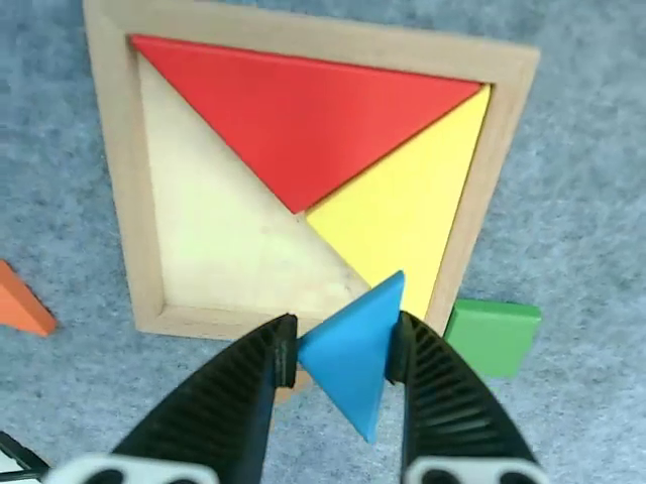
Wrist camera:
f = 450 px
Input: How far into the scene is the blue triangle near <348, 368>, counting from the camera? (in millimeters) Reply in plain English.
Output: The depth of the blue triangle near <348, 368> is 120 millimeters.
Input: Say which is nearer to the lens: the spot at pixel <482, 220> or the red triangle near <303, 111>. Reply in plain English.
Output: Between the spot at pixel <482, 220> and the red triangle near <303, 111>, the lens is nearest to the red triangle near <303, 111>.
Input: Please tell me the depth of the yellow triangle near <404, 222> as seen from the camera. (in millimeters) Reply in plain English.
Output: Relative to the camera, the yellow triangle near <404, 222> sits at a depth of 152 millimeters.
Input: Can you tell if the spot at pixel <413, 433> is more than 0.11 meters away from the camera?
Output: no
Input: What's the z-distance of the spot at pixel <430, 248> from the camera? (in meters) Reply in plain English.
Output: From the lens, the spot at pixel <430, 248> is about 0.158 meters away.
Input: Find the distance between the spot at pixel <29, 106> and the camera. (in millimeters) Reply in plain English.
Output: Measured from the camera, the spot at pixel <29, 106> is 142 millimeters away.
